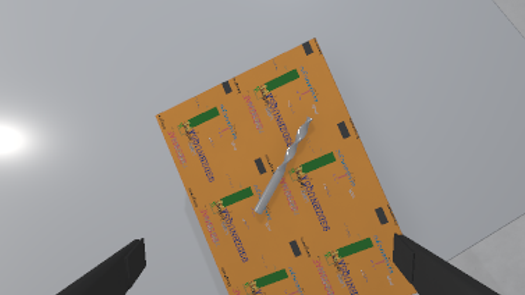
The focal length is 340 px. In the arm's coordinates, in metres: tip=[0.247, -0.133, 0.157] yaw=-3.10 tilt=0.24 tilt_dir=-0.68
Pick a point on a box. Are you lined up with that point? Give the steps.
Box: at (309, 212)
Spot straight below the gripper: (300, 194)
Gap right in the image ≈ 0.008 m
Gap up in the image ≈ -0.016 m
Image right, in the arm's axes = (cos(yaw), sin(yaw)) = (cos(-3.10), sin(-3.10)) = (-0.999, -0.042)
Image up, in the arm's axes = (-sin(yaw), cos(yaw)) = (0.042, -0.999)
Move = gap right · image right + gap up · image up = 0.008 · (-0.999, -0.042) + (-0.016) · (0.042, -0.999) = (-0.009, 0.016) m
Goal = tip + move = (0.247, -0.133) + (-0.009, 0.016) = (0.238, -0.117) m
Distance to move = √((-0.009)² + 0.016²) = 0.018 m
Lined up (within 0.02 m)? 0.018 < 0.02, so yes
